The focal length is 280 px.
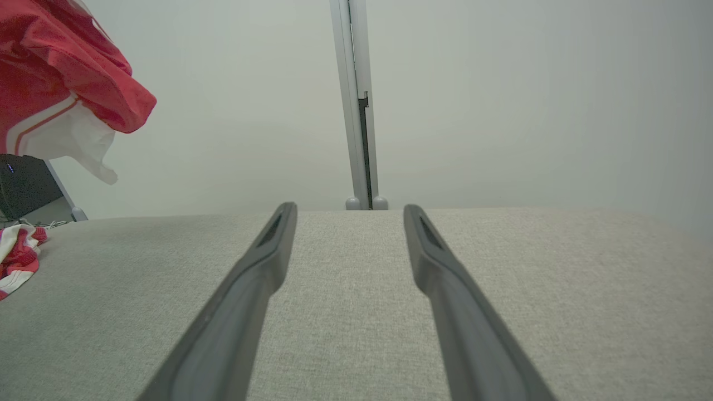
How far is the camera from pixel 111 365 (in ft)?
0.68

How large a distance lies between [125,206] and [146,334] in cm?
83.4

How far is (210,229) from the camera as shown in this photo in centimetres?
40.4

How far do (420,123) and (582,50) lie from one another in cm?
31.8

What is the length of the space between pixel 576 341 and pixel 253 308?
0.777 feet

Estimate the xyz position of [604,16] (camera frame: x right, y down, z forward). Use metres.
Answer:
(0.439, -0.318, 0.452)

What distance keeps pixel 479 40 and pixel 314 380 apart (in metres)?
0.59

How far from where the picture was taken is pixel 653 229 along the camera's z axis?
12.03 inches

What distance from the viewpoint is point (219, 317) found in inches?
2.40

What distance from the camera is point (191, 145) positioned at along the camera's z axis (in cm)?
70.9

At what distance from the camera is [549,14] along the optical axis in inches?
18.39

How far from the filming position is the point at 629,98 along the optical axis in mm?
500

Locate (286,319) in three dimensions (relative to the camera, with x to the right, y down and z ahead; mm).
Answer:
(-60, 106, 232)

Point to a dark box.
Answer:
(25,187)

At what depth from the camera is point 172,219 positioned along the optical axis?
467mm

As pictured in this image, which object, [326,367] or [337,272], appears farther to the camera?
[337,272]

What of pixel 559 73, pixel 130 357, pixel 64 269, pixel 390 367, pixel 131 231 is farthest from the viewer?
pixel 559 73

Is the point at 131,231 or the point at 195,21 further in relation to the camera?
the point at 195,21
